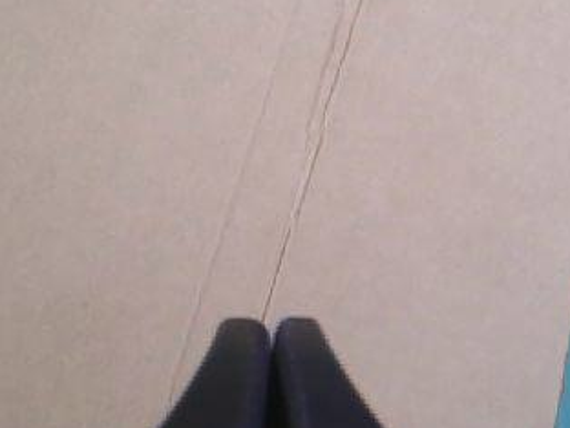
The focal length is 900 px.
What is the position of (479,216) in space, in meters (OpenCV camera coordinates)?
(0.066, 0.001, 0.312)

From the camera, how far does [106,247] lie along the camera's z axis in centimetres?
29.4

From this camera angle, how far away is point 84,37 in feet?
1.016

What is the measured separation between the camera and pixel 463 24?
32.9 cm

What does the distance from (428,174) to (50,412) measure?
0.146 metres

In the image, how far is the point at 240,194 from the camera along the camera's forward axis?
30.4 centimetres

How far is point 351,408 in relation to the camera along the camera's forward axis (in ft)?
0.315

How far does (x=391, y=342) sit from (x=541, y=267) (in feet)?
0.191

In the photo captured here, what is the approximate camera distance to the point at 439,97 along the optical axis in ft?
1.052

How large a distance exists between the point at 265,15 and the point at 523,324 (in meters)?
0.138

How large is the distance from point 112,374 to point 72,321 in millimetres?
21

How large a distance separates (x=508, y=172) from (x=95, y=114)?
0.473 feet

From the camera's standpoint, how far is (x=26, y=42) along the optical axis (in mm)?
306

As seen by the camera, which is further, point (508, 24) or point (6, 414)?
point (508, 24)

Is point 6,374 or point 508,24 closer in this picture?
point 6,374

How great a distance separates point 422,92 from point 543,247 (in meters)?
0.067

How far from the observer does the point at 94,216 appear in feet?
0.971

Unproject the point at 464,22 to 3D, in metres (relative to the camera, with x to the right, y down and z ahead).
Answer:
(0.066, -0.070, 0.329)

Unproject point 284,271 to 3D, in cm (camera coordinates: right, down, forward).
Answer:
(0.0, 1.9, 30.0)

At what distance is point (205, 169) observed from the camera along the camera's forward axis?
0.998 ft
